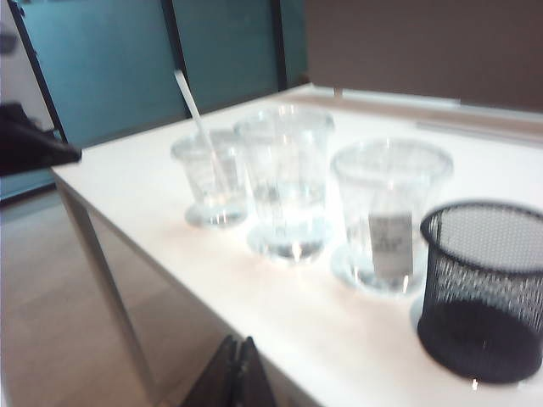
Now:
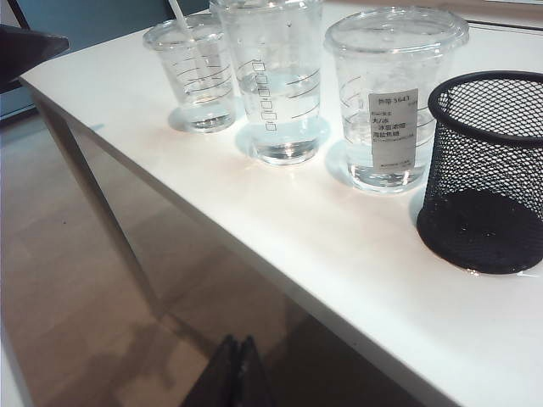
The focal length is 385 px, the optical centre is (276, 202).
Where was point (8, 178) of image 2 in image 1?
[15, 251]
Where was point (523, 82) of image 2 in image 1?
[503, 210]
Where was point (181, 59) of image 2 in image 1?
[202, 167]
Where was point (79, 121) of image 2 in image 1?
[102, 213]
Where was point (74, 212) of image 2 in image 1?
[77, 288]
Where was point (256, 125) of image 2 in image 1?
[267, 227]
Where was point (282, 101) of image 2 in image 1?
[290, 208]
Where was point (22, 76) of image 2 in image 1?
[50, 166]
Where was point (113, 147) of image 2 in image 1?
[132, 241]
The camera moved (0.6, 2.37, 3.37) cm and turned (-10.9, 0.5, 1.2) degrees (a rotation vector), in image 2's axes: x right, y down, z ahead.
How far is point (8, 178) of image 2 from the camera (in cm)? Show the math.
In image 1: (15, 251)
Lens distortion: small
Corrected for the turn = (15, 251) rotated by (10.9, -0.5, -1.2) degrees = (12, 183)
Disparity in y = 183 - 178 = 5 px, too small to triangulate
Depth ≈ 204.7 cm
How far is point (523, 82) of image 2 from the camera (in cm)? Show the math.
In image 1: (503, 210)
Lens distortion: small
Corrected for the turn = (503, 210) rotated by (10.9, -0.5, -1.2) degrees = (501, 131)
Disparity in y = 131 - 82 = 49 px
Pixels from centre = 131 - 202 = -71 px
Depth = (focal length * move down - pixels from centre * move ahead) / disparity = (385 * 2.37 - (-71) * 3.37) / 49 = (912.45 - (-239.27)) / 49 = 1151.72 / 49 = 23.5 cm
